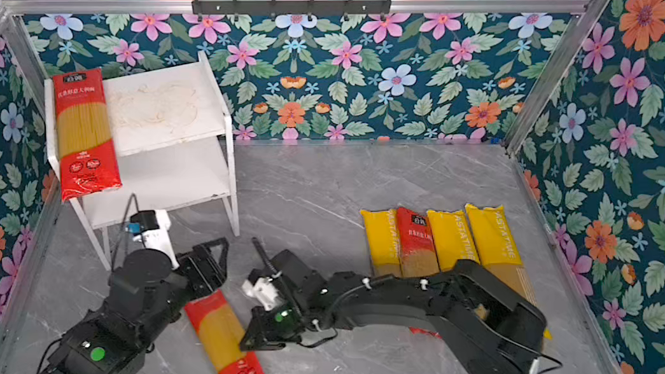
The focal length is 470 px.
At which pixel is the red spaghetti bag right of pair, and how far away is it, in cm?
(87, 155), 72.1 cm
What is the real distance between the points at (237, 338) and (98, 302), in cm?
30.9
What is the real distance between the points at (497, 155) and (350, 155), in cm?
38.7
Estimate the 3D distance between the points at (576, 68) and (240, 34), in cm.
74.5
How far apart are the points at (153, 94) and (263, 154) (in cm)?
42.4
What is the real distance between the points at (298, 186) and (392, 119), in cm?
31.4
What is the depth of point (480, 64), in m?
1.086
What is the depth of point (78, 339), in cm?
52.9
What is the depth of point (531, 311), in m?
0.528
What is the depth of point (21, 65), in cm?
105.4
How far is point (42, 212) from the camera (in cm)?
116.0
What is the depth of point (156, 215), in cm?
66.5
